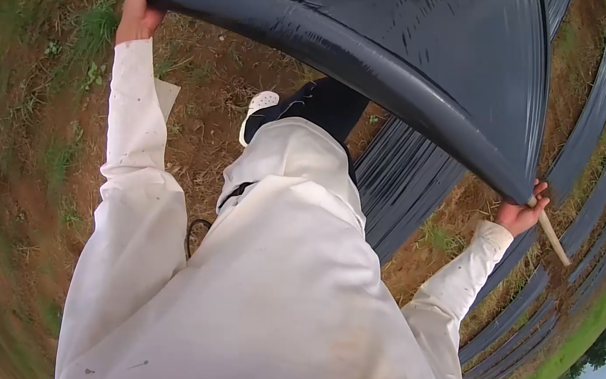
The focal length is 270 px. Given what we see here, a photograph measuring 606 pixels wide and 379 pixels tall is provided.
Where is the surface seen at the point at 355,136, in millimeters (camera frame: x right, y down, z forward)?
(265, -267, 1318)

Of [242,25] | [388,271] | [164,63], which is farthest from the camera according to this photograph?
[388,271]

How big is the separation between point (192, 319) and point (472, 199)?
197.2 cm

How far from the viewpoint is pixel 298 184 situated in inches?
15.20

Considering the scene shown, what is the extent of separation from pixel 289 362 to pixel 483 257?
1.485ft

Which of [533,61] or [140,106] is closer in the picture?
[140,106]

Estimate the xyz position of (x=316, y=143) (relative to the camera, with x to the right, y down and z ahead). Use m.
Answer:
(0.026, -0.088, 0.508)

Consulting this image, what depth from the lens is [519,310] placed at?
7.314 ft

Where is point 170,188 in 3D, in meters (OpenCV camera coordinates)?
(-0.168, -0.003, 0.311)

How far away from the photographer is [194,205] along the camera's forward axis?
145.8 centimetres

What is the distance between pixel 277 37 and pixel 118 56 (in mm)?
225

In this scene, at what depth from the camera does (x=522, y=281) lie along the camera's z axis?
2065mm

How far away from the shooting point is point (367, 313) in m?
0.240

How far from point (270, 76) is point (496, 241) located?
1.126 m

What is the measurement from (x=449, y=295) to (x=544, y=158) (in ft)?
6.258

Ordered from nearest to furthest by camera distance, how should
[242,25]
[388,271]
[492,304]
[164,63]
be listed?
[242,25] < [164,63] < [388,271] < [492,304]

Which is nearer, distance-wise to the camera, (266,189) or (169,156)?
(266,189)

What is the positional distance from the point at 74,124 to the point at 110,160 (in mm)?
1455

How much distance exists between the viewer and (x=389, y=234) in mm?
1445

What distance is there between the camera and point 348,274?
0.290m

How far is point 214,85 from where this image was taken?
3.639 ft

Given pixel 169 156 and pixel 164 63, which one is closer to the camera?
pixel 164 63

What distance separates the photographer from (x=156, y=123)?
0.307 m
